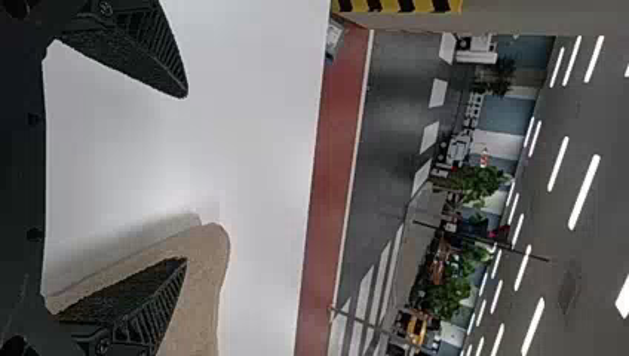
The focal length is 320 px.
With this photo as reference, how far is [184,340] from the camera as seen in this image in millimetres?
356

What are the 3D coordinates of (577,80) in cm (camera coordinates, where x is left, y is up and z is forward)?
(-578.5, 210.9, 699.0)

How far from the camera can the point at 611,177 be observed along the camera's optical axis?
422.8cm

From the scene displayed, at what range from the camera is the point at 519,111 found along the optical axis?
11.71m

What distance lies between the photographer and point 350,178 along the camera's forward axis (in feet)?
10.50

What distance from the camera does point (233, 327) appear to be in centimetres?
45.4

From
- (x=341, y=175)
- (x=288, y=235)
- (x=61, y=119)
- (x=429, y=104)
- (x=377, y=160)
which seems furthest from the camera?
(x=429, y=104)

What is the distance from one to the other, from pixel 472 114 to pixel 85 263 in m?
13.58

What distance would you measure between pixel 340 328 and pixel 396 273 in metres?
2.92

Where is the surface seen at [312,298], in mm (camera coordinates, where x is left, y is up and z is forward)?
(23, -1190, 3120)

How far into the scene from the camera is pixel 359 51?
8.788 ft

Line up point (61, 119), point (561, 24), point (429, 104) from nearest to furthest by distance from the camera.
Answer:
point (61, 119)
point (561, 24)
point (429, 104)

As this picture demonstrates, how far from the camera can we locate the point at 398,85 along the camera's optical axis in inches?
155.10

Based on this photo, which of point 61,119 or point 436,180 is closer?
point 61,119

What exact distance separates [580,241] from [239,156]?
19.481 feet

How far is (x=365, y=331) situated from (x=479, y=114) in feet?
33.37

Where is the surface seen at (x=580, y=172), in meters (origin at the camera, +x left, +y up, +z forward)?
(-4.533, 0.066, 5.417)

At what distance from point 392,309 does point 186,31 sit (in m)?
7.77

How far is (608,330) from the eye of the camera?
3357 millimetres

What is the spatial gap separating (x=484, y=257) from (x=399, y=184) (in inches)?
290.09

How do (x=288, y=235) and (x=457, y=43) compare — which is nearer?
(x=288, y=235)

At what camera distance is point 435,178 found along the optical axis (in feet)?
27.02

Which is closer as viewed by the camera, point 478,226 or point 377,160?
point 377,160
